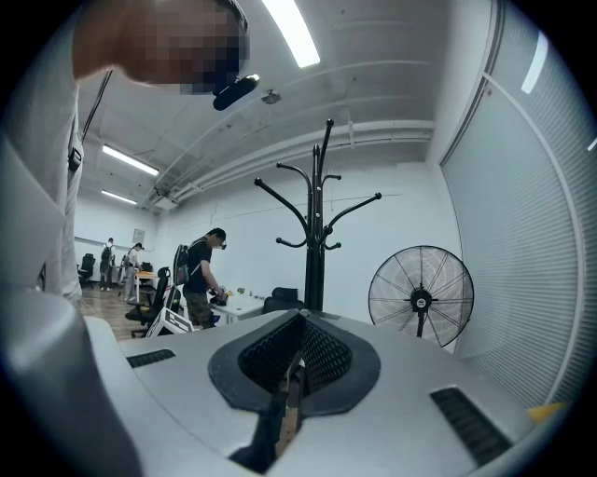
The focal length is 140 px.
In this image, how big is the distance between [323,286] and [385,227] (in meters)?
1.452

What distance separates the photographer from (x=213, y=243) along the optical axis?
4.836 ft

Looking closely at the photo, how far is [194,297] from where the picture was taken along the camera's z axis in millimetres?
1216

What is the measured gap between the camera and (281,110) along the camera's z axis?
1.704 meters

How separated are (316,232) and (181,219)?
4.546 m

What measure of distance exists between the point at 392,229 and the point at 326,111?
1.928 metres

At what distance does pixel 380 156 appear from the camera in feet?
5.498

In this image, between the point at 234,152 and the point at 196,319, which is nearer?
the point at 196,319

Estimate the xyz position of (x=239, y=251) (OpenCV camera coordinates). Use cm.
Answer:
(-99.1, 20.7, 219.2)

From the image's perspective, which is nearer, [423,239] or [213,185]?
[423,239]

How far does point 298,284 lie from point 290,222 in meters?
0.851

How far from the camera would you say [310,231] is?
1.362ft

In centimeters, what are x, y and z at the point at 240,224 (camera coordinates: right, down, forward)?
(-102.6, -23.2, 230.7)

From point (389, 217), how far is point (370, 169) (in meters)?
0.743

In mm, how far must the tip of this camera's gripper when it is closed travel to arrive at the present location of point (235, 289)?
2334

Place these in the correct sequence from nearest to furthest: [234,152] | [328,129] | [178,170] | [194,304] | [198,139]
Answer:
[328,129] → [194,304] → [198,139] → [234,152] → [178,170]

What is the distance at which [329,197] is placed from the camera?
182.7cm

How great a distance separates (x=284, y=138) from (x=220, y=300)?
8.465ft

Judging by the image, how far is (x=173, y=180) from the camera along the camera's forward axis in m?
2.833

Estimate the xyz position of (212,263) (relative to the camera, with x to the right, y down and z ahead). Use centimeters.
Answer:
(-166.2, 47.0, 240.1)

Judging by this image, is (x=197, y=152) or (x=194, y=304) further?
(x=197, y=152)

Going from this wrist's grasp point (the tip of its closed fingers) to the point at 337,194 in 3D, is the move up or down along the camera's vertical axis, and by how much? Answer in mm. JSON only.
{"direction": "up", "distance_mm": 645}

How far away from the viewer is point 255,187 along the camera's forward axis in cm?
238.5

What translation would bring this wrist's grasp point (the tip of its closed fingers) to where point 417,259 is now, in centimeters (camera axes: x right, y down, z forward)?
(84.3, 9.7, 71.9)

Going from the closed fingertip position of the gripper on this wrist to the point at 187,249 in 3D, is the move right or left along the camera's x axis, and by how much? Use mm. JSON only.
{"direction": "left", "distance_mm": 1194}

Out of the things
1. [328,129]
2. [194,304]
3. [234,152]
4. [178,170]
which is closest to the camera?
[328,129]

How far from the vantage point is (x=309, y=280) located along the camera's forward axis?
393 millimetres
